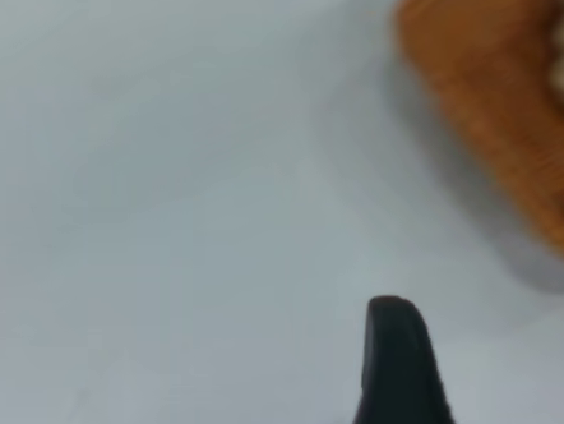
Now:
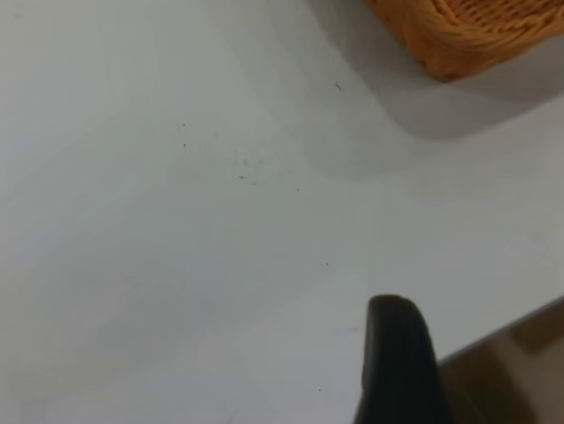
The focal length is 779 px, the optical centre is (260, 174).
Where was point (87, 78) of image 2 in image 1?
[212, 241]
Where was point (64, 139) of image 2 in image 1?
[197, 307]
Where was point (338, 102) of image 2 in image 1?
[451, 258]
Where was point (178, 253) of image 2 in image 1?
out of view
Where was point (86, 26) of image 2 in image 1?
[206, 184]
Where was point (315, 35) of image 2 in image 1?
[425, 181]
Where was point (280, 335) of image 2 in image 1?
out of view
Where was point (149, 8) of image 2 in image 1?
[263, 160]
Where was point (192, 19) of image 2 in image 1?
[304, 170]
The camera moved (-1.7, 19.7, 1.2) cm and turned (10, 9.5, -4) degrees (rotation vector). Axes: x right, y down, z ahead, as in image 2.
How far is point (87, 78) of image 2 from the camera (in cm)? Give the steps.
Match in image 1: (212, 241)
Lens distortion: small
Corrected for the turn = (212, 241) rotated by (-10, -9.5, 4) degrees = (66, 377)
Parallax in y = 377 - 78 = 299 px
Pixels from centre = 377 - 174 = 203 px
Depth = (focal length * move down - pixels from centre * move ahead) / parallax = (779 * 19.7 - 203 * 1.2) / 299 = (15346.3 - 243.6) / 299 = 15102.7 / 299 = 50.5 cm
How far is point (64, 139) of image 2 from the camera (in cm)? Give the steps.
Match in image 1: (197, 307)
Lens distortion: small
Corrected for the turn = (197, 307) rotated by (-10, -9.5, 4) degrees = (43, 449)
Parallax in y = 449 - 139 = 310 px
Pixels from centre = 449 - 174 = 275 px
Depth = (focal length * move down - pixels from centre * move ahead) / parallax = (779 * 19.7 - 275 * 1.2) / 310 = (15346.3 - 330) / 310 = 15016.3 / 310 = 48.4 cm
